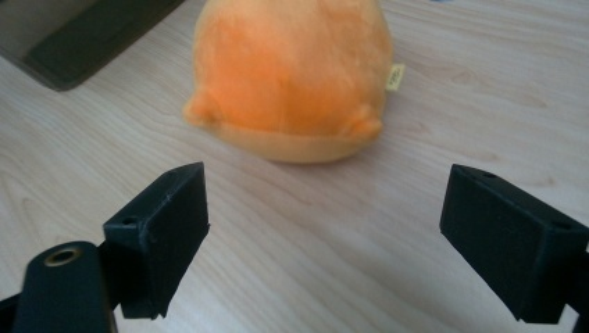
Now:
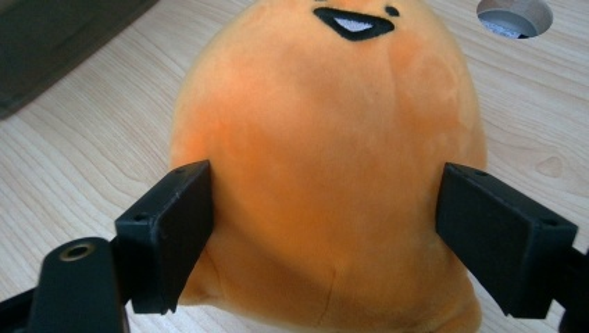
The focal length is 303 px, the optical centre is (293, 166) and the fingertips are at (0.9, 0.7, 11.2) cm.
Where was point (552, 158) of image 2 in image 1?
[463, 73]
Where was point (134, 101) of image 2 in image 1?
[165, 68]
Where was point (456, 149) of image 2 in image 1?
[360, 32]
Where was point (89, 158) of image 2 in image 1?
[135, 105]
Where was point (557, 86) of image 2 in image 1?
[470, 28]
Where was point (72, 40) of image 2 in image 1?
[120, 33]
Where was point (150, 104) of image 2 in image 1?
[177, 68]
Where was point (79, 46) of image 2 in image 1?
[125, 37]
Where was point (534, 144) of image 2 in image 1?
[451, 66]
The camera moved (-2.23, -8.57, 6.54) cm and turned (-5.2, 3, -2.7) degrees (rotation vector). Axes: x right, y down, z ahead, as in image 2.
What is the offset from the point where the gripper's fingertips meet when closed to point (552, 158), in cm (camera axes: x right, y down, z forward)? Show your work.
Match in image 1: (463, 73)
Lens distortion: small
With the camera's turn undone = (463, 73) rotated by (5.2, -3, 2.7) degrees = (452, 53)
Parallax in y = 53 - 158 = -105 px
Pixels from centre = 53 - 166 = -113 px
Depth = (focal length × move down - pixels from centre × move ahead) / parallax = (303 × (-8.57) - (-113) × 6.54) / (-105) = (-2596.71 - (-739.02)) / (-105) = -1857.69 / (-105) = 17.7 cm
Right of the camera ≈ 15.3 cm
Down from the camera ≈ -0.4 cm
Offset = (right, down, depth) - fingertips = (15.3, -0.4, 17.7) - (0.9, 0.7, 11.2) = (14.4, -1.1, 6.5) cm
Between the fingers? no
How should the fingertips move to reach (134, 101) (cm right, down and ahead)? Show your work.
Match in image 1: (165, 68)
Lens distortion: small
With the camera's turn undone = (165, 68) rotated by (5.2, -3, 2.7) degrees = (147, 27)
Parallax in y = 27 - 101 = -74 px
Pixels from centre = 27 - 166 = -139 px
Depth = (focal length × move down - pixels from centre × move ahead) / parallax = (303 × (-8.57) - (-139) × 6.54) / (-74) = (-2596.71 - (-909.06)) / (-74) = -1687.65 / (-74) = 22.8 cm
Right of the camera = (x - centre x) × depth / focal length = (134 - 293) × 22.8 / 303 = -12.0 cm
Down from the camera = (y - centre y) × depth / focal length = (101 - 166) × 22.8 / 303 = -4.9 cm
Offset = (right, down, depth) - fingertips = (-12.0, -4.9, 22.8) - (0.9, 0.7, 11.2) = (-12.9, -5.6, 11.6) cm
Between the fingers? no
